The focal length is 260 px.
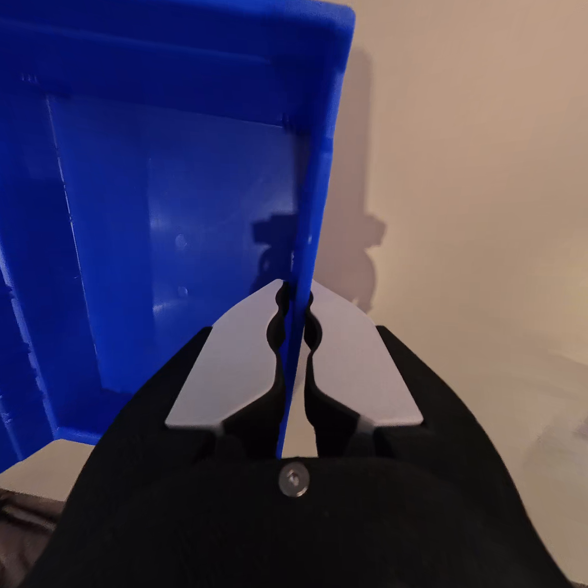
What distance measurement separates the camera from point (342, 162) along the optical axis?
0.178 m

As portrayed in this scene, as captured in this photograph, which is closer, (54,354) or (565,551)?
(54,354)

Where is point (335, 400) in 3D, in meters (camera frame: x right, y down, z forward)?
(0.011, 0.029, 0.069)

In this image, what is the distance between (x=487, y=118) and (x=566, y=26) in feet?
0.168

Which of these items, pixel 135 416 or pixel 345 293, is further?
pixel 345 293

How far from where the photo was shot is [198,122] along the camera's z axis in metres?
0.175

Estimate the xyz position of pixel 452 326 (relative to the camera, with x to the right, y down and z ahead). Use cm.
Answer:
(13.1, 2.7, 21.1)

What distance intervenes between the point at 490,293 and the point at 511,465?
19.8 centimetres

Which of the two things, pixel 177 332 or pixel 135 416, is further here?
pixel 177 332

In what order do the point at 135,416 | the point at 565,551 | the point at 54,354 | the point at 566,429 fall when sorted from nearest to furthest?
the point at 135,416, the point at 54,354, the point at 566,429, the point at 565,551

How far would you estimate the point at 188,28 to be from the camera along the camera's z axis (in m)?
0.097

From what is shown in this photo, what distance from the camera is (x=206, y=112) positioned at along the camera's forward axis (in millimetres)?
169

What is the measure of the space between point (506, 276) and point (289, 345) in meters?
0.179

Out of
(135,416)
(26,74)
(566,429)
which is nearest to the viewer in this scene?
(135,416)

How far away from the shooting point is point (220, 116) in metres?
0.171

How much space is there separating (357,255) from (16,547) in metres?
0.610

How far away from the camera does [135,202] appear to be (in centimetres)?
19.8

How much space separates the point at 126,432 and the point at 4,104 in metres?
0.221

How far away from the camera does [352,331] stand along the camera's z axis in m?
0.094

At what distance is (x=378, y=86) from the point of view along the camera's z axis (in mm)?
161

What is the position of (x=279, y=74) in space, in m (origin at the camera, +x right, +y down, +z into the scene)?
(-0.006, -0.095, 0.115)

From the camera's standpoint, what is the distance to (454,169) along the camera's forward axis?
17.2 centimetres

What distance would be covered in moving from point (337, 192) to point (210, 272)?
0.381 feet
